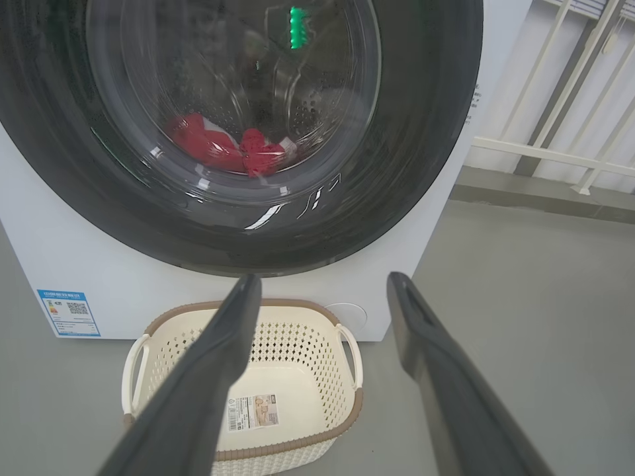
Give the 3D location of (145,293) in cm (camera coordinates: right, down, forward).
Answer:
(-27.4, 8.9, 51.0)

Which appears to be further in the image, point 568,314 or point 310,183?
point 568,314

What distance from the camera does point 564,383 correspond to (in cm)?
68.3

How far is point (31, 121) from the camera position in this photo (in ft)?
1.02

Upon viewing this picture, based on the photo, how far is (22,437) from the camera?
44.2cm

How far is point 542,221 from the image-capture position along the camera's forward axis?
1.32 metres

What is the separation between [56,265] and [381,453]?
1.875ft

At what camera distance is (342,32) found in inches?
14.13

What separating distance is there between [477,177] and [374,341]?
1049mm

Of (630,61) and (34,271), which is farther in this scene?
(630,61)

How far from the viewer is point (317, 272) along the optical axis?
524 mm

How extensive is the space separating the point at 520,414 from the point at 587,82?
136.7cm

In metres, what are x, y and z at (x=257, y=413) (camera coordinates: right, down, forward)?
(-0.098, 0.285, 0.522)

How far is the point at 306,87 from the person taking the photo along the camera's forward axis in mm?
414

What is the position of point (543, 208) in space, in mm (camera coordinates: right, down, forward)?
(1012, -129, 1422)

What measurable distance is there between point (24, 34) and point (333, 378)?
1.828ft

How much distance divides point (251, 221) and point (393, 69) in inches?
9.61

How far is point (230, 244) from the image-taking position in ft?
1.37

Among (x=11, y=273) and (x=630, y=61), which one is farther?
(x=630, y=61)

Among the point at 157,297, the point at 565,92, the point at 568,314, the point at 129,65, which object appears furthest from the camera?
the point at 565,92

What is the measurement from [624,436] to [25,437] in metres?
1.04

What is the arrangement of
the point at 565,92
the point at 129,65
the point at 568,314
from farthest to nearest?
the point at 565,92, the point at 568,314, the point at 129,65

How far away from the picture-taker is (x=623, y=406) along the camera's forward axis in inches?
25.73
